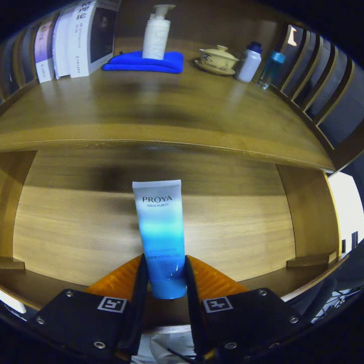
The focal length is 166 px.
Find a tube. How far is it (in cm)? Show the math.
Position in the image: (160, 232)
Edges: (142, 241), (184, 238)
Apparent size = √((184 − 142)² + (241 − 238)²) = 42 px
Real size ≈ 3.2 cm
Depth = focal length × real size / apparent size = 166 × 3.2 / 42 = 12.6 cm
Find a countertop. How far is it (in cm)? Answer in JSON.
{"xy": [150, 111], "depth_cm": 14.9}
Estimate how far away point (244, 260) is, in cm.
19.5
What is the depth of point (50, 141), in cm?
11.8
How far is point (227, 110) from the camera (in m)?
0.173
